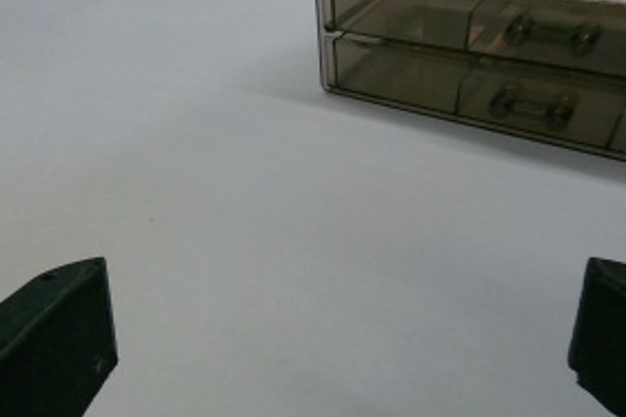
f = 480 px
Prompt: gripper aperture needed for the drawer box @ (560, 105) in cm? Just the number.
Response: 2.8

Prompt: Let me know the depth of the drawer box @ (560, 105). Measure in cm. Just the number.
Response: 21.5

